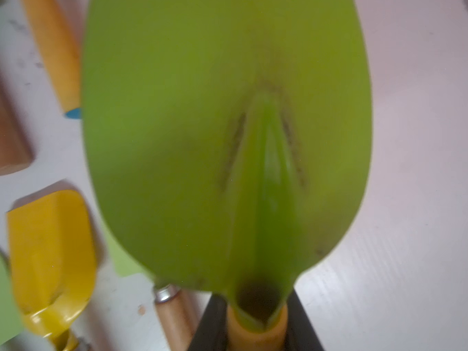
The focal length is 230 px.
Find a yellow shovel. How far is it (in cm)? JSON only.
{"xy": [51, 246], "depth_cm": 16.8}
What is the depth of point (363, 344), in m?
0.182
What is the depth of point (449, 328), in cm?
18.0
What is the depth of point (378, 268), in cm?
18.0
